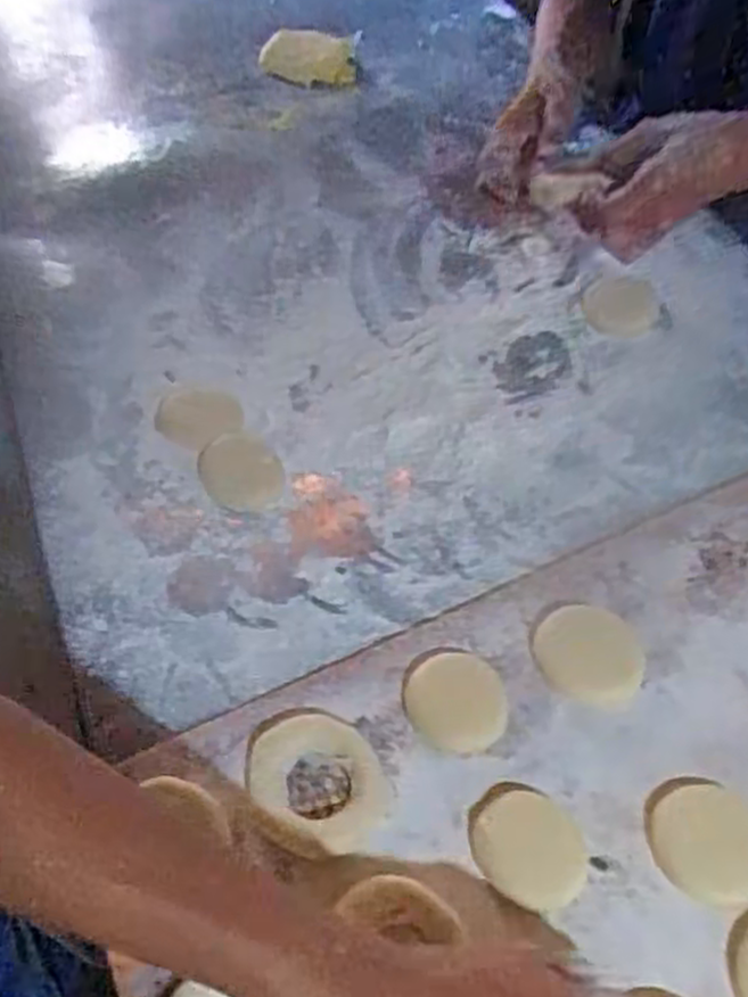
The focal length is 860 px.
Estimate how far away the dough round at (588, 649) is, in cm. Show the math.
Endpoints: (532, 653), (644, 654)
True size ≈ 6.9 cm
Size in the image = √((644 - 532)² + (654 - 653)²) = 112 px
Depth = focal length · true size / size in the image = 860 · 6.9 / 112 = 53.0 cm
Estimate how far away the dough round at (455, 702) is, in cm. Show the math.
Endpoints: (402, 702), (507, 702)
True size ≈ 6.2 cm
Size in the image = 507 - 402 = 105 px
Depth = focal length · true size / size in the image = 860 · 6.2 / 105 = 50.8 cm
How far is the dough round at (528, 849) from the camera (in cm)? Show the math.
Endpoints: (528, 787), (528, 910)
True size ≈ 6.6 cm
Size in the image = 910 - 787 = 123 px
Depth = focal length · true size / size in the image = 860 · 6.6 / 123 = 46.1 cm
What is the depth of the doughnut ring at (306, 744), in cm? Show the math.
Endpoints: (252, 733), (382, 817)
True size ≈ 8.8 cm
Size in the image = √((382 - 252)² + (817 - 733)²) = 155 px
Depth = focal length · true size / size in the image = 860 · 8.8 / 155 = 48.8 cm
